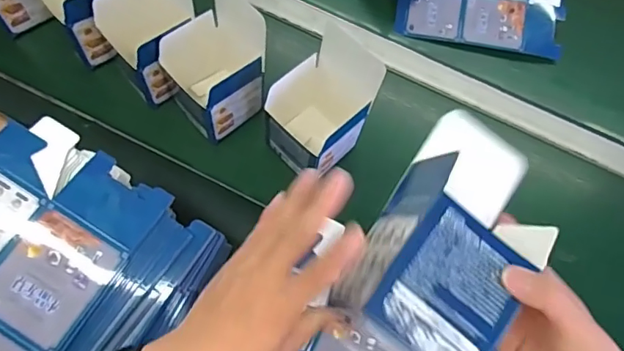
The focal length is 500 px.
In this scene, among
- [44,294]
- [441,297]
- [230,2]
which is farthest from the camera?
[230,2]

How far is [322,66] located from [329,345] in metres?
0.289

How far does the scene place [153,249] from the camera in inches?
16.84

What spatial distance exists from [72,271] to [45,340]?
0.051 metres

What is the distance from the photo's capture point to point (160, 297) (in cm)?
43.3

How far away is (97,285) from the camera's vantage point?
40.9 centimetres

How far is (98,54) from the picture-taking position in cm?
62.1

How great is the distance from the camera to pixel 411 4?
68.9 cm

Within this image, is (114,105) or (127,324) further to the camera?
(114,105)

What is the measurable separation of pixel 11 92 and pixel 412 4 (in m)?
0.536

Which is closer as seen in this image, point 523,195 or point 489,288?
point 489,288

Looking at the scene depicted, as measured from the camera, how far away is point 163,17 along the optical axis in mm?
599

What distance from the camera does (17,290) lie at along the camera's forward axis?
0.397m

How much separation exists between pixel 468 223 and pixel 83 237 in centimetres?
29.9

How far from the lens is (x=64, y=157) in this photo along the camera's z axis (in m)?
0.433

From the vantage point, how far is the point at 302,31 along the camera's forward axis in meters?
0.690

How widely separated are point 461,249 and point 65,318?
0.977ft

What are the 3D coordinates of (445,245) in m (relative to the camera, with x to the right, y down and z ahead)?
(0.083, 0.042, 0.314)

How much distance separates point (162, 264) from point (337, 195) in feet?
0.619

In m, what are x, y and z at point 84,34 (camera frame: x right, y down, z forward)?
(-0.266, -0.167, 0.582)

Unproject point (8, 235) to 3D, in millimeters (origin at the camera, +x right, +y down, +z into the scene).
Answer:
(-240, 46, 410)

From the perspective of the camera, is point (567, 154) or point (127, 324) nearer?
point (127, 324)

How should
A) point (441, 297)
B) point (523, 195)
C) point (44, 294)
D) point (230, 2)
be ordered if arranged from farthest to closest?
point (523, 195)
point (230, 2)
point (44, 294)
point (441, 297)
